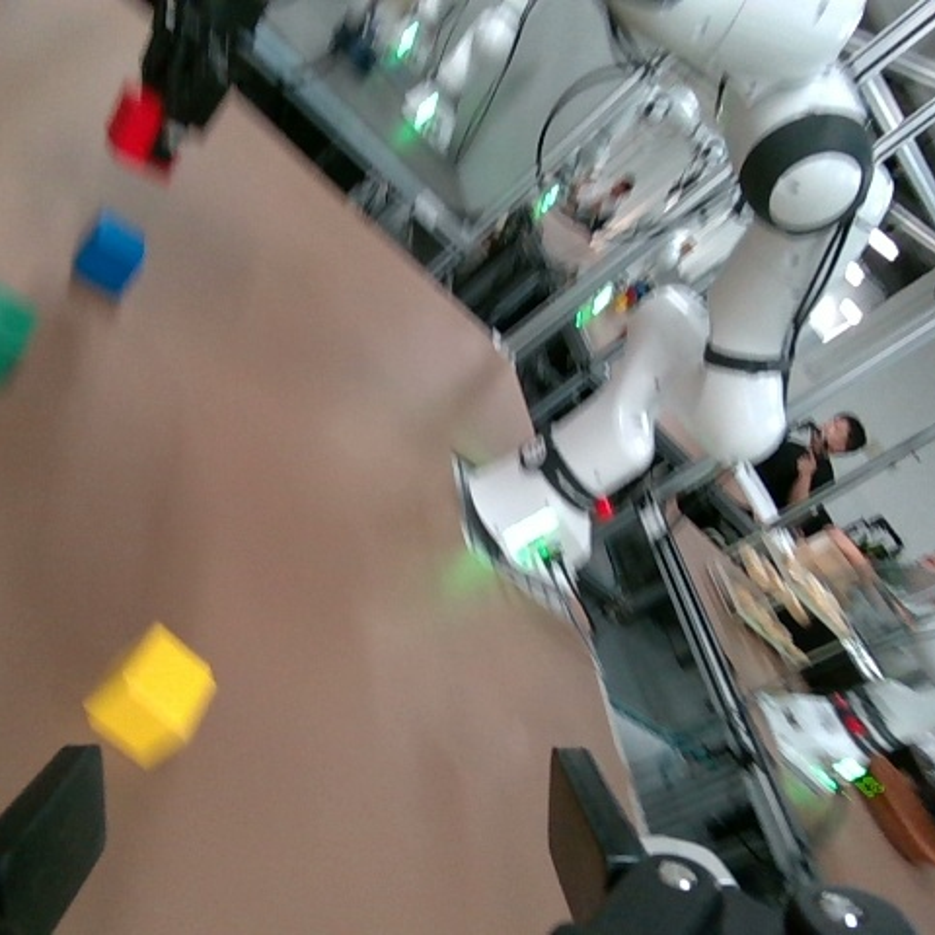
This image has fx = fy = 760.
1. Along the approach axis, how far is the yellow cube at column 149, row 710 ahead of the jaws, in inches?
11.4 inches
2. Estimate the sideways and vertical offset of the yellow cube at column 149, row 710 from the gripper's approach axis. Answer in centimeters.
13.1 centimeters to the left, then 10.7 centimeters down
